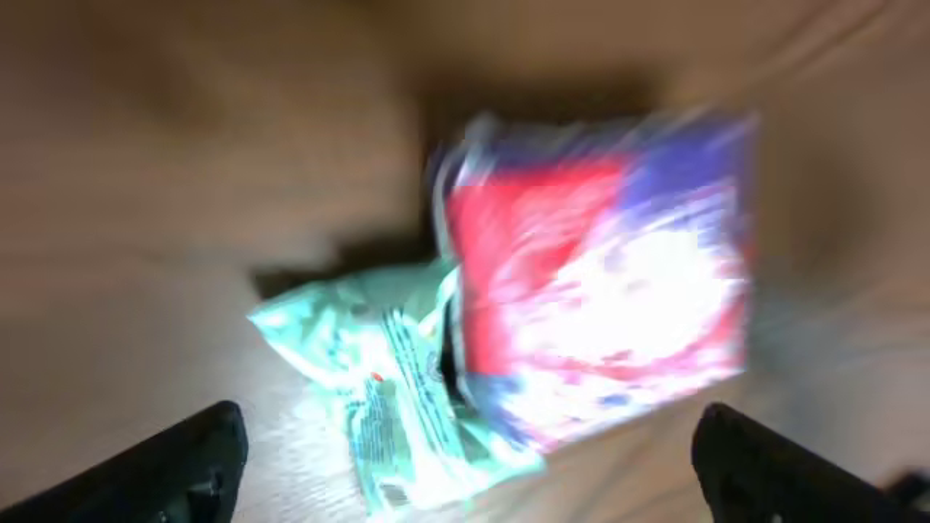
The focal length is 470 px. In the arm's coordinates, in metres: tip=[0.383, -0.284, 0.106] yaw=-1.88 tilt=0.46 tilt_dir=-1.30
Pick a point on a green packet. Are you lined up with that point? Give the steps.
Green packet: at (353, 327)
Where the gripper would land: (374, 308)
Error right in the image ≈ -0.007 m
Error up in the image ≈ -0.007 m
Image right, in the arm's axes = (cos(yaw), sin(yaw)) = (cos(-1.88), sin(-1.88)) = (-0.304, -0.953)
Image up, in the arm's axes = (-sin(yaw), cos(yaw)) = (0.953, -0.304)
Move = error right × image right + error up × image up = -0.007 × (-0.304, -0.953) + (-0.007) × (0.953, -0.304) = (-0.005, 0.009) m
Goal = tip + move = (0.383, -0.284) + (-0.005, 0.009) = (0.378, -0.275) m
Distance to move = √((-0.005)² + 0.009²) = 0.010 m
Lined up (within 0.02 m)? 0.010 < 0.02, so yes
